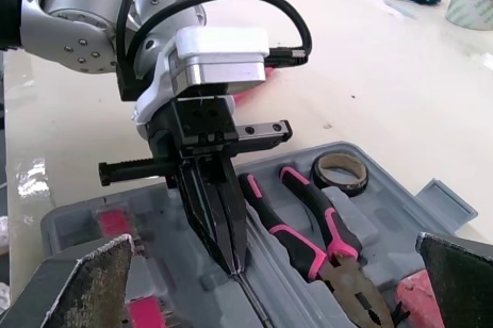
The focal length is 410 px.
Q: which way would the black tape roll have to go, left or right, to be in the middle of the frame horizontally?
A: left
Q: In terms of width, is the black tape roll smaller than 20 millimetres?
A: no
